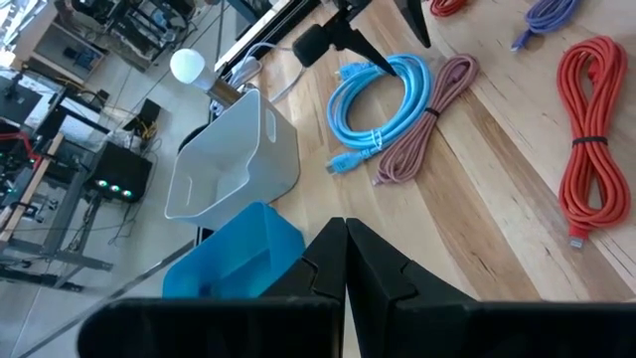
distance from camera to the surface at 117,259 in feet? -> 10
How far do you reckon the surface at 238,210 is from the surface at 117,259 in feet? -> 10
Is the surface at 238,210 in front of the surface at 124,21, as seen from the camera? (yes/no) -> Yes
How far is it from the surface at 124,21 over to the surface at 32,62 in feet? -> 4
